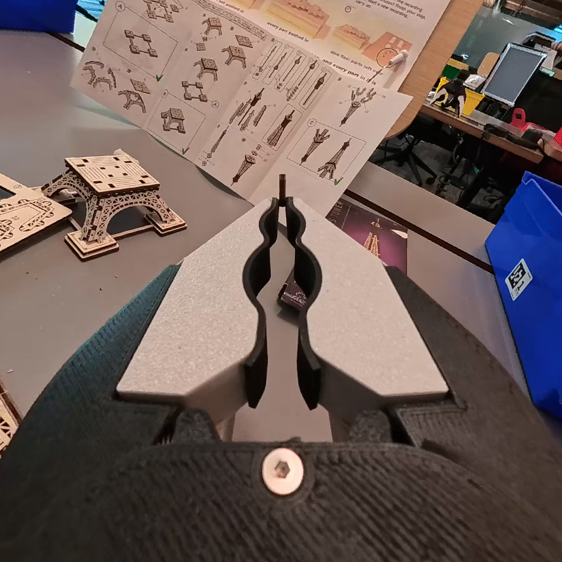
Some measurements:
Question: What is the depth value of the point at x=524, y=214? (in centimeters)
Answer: 37.5

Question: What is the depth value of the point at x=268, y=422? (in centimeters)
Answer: 19.4

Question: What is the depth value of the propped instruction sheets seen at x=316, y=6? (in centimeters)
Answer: 34.1

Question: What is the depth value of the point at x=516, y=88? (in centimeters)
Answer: 194.6

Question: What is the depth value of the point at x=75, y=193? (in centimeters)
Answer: 26.2

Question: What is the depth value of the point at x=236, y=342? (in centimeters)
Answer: 7.6

